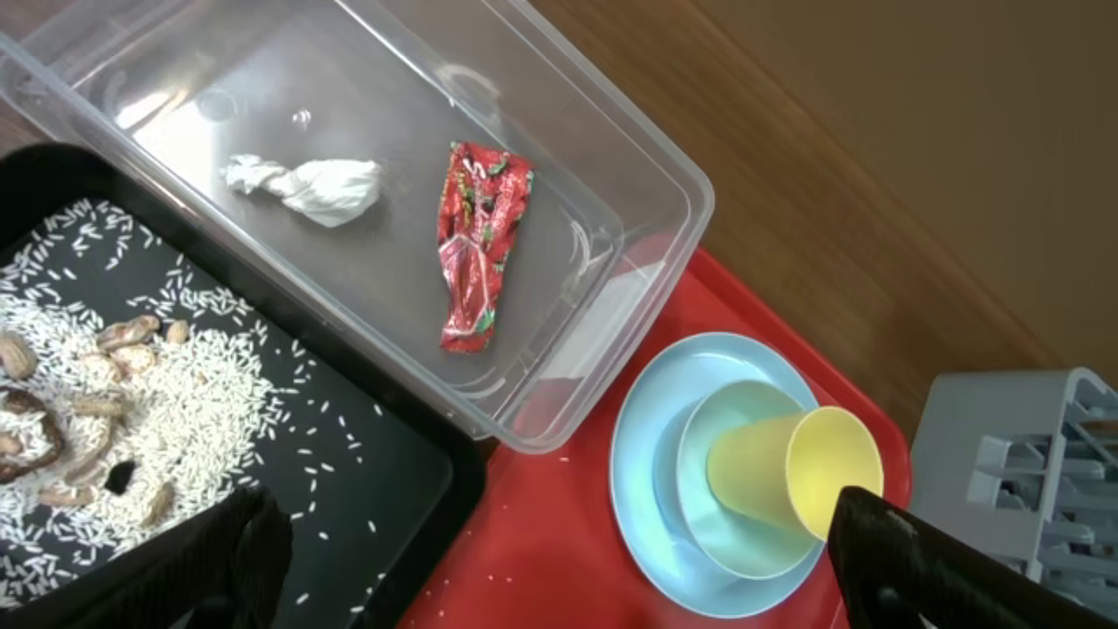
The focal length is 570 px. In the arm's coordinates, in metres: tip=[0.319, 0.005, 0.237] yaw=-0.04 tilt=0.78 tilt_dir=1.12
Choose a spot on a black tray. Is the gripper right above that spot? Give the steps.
Black tray: at (409, 490)
Spot straight below the gripper: (392, 472)
Error right in the picture ≈ 0.010 m
Error up in the picture ≈ -0.010 m
Picture right, in the arm's axes = (cos(yaw), sin(yaw)) = (cos(-0.04), sin(-0.04)) = (0.999, -0.040)
Picture up, in the arm's axes = (-sin(yaw), cos(yaw)) = (0.040, 0.999)
Move = error right × picture right + error up × picture up = 0.010 × (0.999, -0.040) + (-0.010) × (0.040, 0.999) = (0.010, -0.010) m
Goal = tip + move = (0.319, 0.005) + (0.010, -0.010) = (0.329, -0.005) m
Length of the move = √(0.010² + (-0.010)²) = 0.014 m
Lined up (within 0.02 m)? 0.014 < 0.02, so yes
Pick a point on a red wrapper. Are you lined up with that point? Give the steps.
Red wrapper: at (486, 189)
Spot straight below the gripper: (392, 472)
Error right in the picture ≈ 0.042 m
Error up in the picture ≈ 0.174 m
Picture right, in the arm's axes = (cos(yaw), sin(yaw)) = (cos(-0.04), sin(-0.04)) = (0.999, -0.040)
Picture up, in the arm's axes = (-sin(yaw), cos(yaw)) = (0.040, 0.999)
Move = error right × picture right + error up × picture up = 0.042 × (0.999, -0.040) + 0.174 × (0.040, 0.999) = (0.049, 0.172) m
Goal = tip + move = (0.319, 0.005) + (0.049, 0.172) = (0.368, 0.177) m
Length of the move = √(0.049² + 0.172²) = 0.179 m
Lined up (within 0.02 m)? 0.179 ≥ 0.02, so no
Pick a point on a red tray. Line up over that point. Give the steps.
Red tray: at (537, 568)
Spot straight below the gripper: (392, 472)
Error right in the picture ≈ 0.087 m
Error up in the picture ≈ -0.056 m
Picture right, in the arm's axes = (cos(yaw), sin(yaw)) = (cos(-0.04), sin(-0.04)) = (0.999, -0.040)
Picture up, in the arm's axes = (-sin(yaw), cos(yaw)) = (0.040, 0.999)
Move = error right × picture right + error up × picture up = 0.087 × (0.999, -0.040) + (-0.056) × (0.040, 0.999) = (0.085, -0.059) m
Goal = tip + move = (0.319, 0.005) + (0.085, -0.059) = (0.404, -0.054) m
Length of the move = √(0.085² + (-0.059)²) = 0.103 m
Already lined up (within 0.02 m)? 0.103 ≥ 0.02, so no
